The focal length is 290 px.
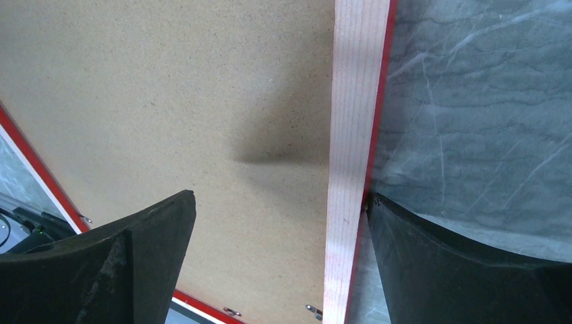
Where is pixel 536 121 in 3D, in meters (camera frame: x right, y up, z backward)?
(0.085, 0.013, -0.100)

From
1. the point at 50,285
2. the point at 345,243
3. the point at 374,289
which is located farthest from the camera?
the point at 374,289

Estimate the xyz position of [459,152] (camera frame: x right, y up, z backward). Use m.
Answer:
(0.068, 0.003, -0.118)

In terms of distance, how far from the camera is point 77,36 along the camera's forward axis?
170mm

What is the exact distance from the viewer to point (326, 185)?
15.3cm

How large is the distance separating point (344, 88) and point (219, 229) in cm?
15.5

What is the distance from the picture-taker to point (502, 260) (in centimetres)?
6.5

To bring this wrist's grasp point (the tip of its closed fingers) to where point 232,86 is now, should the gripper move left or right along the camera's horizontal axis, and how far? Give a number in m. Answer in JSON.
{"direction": "left", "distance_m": 0.023}

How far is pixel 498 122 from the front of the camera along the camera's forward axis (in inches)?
4.17

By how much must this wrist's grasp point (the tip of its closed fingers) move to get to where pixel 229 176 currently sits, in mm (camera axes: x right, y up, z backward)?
(-33, 9, -32)

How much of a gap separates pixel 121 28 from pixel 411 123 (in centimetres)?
15.1

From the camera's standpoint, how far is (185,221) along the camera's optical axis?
13.5cm

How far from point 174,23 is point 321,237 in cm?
13.9

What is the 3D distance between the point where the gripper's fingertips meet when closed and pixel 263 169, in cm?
2.3

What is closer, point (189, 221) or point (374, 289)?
point (189, 221)

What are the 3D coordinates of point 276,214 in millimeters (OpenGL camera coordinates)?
(-9, -33, -183)

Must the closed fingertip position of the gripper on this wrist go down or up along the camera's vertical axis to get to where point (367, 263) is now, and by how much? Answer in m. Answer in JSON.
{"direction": "down", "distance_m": 0.046}

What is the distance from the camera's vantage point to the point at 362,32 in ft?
0.329

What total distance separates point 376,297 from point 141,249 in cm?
16.4

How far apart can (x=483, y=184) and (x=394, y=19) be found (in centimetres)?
7.7

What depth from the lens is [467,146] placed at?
4.55 inches

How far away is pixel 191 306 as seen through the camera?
342 millimetres

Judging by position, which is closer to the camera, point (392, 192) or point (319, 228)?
point (392, 192)

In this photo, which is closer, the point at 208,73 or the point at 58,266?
the point at 58,266

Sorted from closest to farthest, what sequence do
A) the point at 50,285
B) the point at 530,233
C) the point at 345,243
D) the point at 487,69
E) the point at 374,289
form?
the point at 50,285 → the point at 487,69 → the point at 530,233 → the point at 345,243 → the point at 374,289

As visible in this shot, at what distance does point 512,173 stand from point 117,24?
0.197m

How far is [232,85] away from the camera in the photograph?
0.464ft
